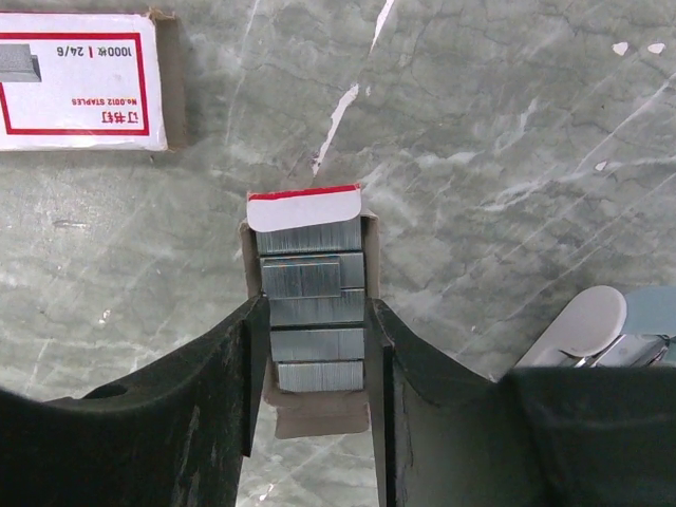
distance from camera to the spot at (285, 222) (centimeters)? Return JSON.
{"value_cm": 13.1}
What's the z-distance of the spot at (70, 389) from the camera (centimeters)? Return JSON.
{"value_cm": 17.7}
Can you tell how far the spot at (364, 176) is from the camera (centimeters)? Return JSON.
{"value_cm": 15.1}
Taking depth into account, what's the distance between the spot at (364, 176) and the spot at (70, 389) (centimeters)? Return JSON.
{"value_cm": 14.1}
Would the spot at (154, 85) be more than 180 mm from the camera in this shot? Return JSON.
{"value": false}
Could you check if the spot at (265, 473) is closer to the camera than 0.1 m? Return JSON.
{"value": false}
